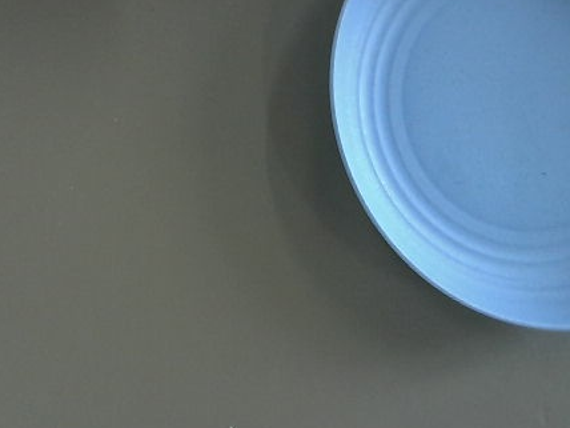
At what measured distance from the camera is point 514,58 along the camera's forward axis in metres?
0.34

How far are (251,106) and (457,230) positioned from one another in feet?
0.40

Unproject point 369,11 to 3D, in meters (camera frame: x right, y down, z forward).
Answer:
(0.042, -0.100, 0.307)

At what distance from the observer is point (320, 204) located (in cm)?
31.6

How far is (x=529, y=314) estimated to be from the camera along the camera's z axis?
1.028 ft

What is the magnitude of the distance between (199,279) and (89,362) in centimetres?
6.4

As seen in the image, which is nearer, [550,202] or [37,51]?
[37,51]

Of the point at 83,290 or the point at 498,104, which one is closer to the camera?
the point at 83,290

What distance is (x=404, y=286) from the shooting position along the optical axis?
1.061ft

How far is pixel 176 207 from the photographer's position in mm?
301

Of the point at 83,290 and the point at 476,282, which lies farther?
the point at 476,282

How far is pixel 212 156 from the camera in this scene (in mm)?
305

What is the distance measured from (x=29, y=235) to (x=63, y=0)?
0.12 m

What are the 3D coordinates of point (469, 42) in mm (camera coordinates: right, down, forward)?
(97, -91, 332)

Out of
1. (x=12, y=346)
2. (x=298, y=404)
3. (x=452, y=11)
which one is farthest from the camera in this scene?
(x=452, y=11)

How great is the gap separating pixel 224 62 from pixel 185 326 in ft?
0.43

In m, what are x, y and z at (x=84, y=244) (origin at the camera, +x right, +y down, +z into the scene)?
(-0.096, 0.015, 0.292)

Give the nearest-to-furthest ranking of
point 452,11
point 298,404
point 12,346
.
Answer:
point 12,346 < point 298,404 < point 452,11

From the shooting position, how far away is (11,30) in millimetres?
287

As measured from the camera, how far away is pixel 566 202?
0.34 m

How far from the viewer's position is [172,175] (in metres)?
0.30

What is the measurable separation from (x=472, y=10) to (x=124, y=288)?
9.07 inches

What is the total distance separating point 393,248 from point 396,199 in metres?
0.03
